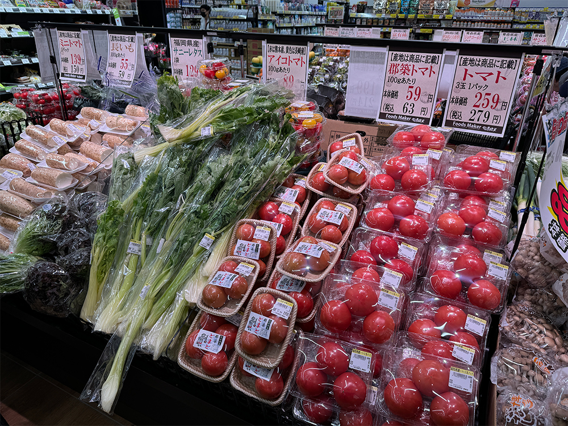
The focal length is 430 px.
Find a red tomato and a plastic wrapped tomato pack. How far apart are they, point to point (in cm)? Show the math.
Red tomato: pixel (403, 398), depth ≈ 72.1 cm
Plastic wrapped tomato pack: pixel (359, 308), depth ≈ 81.3 cm
Gap across the image ≈ 14.5 cm
Depth gap = 81.3 − 72.1 = 9.2 cm
Distance = √(gap across the image² + depth gap²) = √(14.5² + 9.2²) = 17.2 cm
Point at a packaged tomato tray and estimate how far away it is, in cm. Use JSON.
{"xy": [447, 320], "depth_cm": 82.1}
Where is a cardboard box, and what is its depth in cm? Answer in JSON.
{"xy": [367, 133], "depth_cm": 136.0}
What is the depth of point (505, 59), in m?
1.01
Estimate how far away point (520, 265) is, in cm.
91.7
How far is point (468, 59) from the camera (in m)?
1.05
